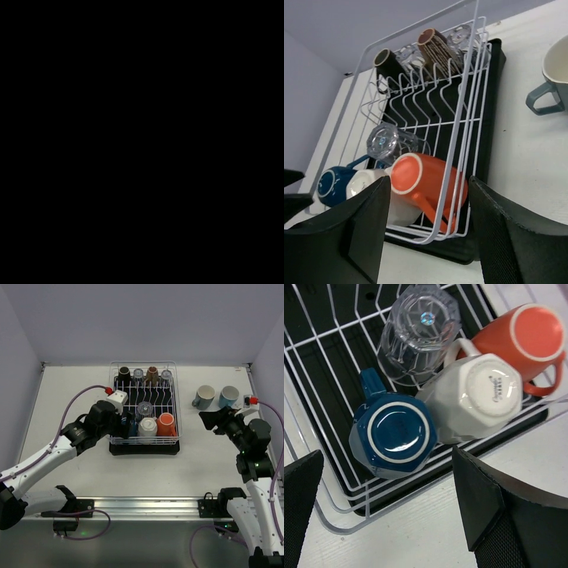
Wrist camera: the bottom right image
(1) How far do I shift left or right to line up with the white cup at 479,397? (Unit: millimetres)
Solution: 73 mm to the right
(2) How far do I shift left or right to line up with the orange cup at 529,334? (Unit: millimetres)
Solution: 128 mm to the right
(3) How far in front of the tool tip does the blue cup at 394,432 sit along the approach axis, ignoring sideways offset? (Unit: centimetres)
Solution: Roughly 3.2 cm
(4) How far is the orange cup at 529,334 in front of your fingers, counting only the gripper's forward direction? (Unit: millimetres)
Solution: Roughly 122 mm
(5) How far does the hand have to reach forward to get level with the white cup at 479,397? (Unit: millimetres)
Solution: Roughly 61 mm
